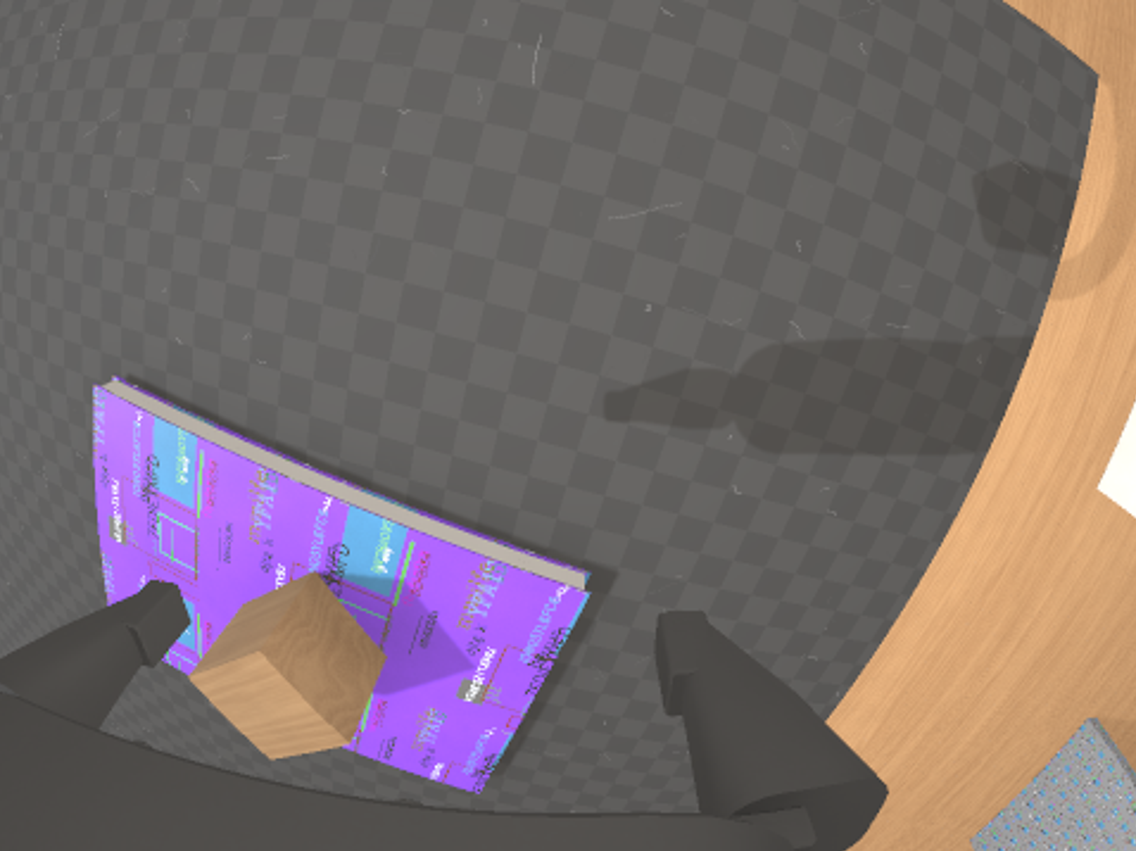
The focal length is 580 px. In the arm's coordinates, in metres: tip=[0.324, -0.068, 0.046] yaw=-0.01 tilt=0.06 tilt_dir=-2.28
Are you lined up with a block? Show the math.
Block: at (291, 669)
Going straight down, the gripper lands at: (493, 413)
Gap right in the image ≈ -0.072 m
Gap up in the image ≈ -0.078 m
Image right, in the arm's axes = (cos(yaw), sin(yaw)) = (cos(-0.01), sin(-0.01)) = (1.000, -0.010)
Image up, in the arm's axes = (-sin(yaw), cos(yaw)) = (0.010, 1.000)
Move = gap right × image right + gap up × image up = -0.072 × (1.000, -0.010) + (-0.078) × (0.010, 1.000) = (-0.073, -0.077) m
Goal = tip + move = (0.324, -0.068) + (-0.073, -0.077) = (0.251, -0.145) m
Distance to move = √((-0.073)² + (-0.077)²) = 0.106 m
Lined up (within 0.02 m)? 0.106 ≥ 0.02, so no
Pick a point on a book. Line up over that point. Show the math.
Book: at (369, 550)
Going straight down, the gripper lands at: (493, 413)
Gap right in the image ≈ -0.051 m
Gap up in the image ≈ -0.053 m
Image right, in the arm's axes = (cos(yaw), sin(yaw)) = (cos(-0.01), sin(-0.01)) = (1.000, -0.010)
Image up, in the arm's axes = (-sin(yaw), cos(yaw)) = (0.010, 1.000)
Move = gap right × image right + gap up × image up = -0.051 × (1.000, -0.010) + (-0.053) × (0.010, 1.000) = (-0.052, -0.052) m
Goal = tip + move = (0.324, -0.068) + (-0.052, -0.052) = (0.272, -0.120) m
Distance to move = √((-0.052)² + (-0.052)²) = 0.074 m
Lined up already (within 0.02 m)? 0.074 ≥ 0.02, so no
